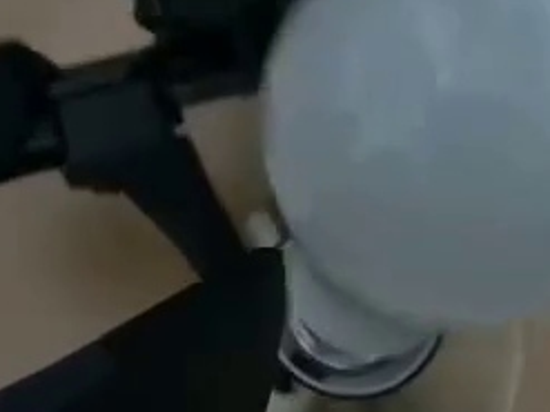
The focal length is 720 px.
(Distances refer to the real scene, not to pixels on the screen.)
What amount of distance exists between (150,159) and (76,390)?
0.108m

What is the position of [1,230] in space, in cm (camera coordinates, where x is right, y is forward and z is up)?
(-8.5, 25.1, -0.7)

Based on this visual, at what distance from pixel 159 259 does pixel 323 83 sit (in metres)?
0.156

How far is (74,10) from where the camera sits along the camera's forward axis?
0.272 m

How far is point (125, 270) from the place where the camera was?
24.2 cm

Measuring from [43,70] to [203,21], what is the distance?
65mm

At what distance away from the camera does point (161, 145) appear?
173 mm

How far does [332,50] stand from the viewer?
0.096 m

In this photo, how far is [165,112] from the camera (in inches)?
6.91

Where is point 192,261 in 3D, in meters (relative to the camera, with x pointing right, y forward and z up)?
(-0.019, 0.189, -0.014)

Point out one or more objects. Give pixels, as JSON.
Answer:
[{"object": "bulb", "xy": [464, 114]}]

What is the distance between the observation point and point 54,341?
0.783 feet

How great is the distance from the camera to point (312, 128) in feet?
0.319

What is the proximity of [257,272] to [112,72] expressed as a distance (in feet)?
0.309

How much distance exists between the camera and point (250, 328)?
0.295 feet
